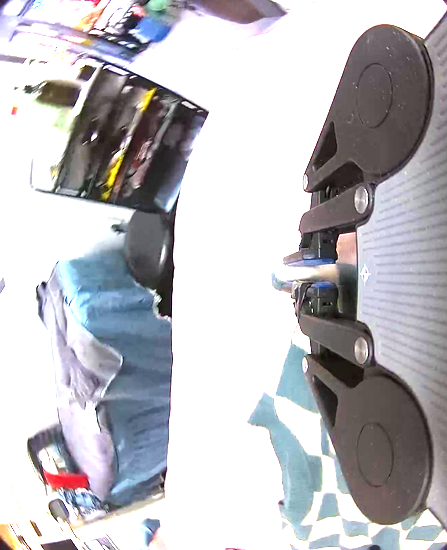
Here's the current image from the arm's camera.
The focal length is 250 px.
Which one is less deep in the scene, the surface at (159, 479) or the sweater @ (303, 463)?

The sweater @ (303, 463)

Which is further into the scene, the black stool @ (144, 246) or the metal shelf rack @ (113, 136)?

The black stool

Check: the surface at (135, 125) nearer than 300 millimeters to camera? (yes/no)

No

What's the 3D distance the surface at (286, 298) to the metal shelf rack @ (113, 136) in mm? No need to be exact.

About 549 millimeters

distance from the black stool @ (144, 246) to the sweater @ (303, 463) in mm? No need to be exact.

About 827 millimeters

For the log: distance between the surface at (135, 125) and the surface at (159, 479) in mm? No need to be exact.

About 1808 millimeters

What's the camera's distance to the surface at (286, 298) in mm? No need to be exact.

About 219 millimeters

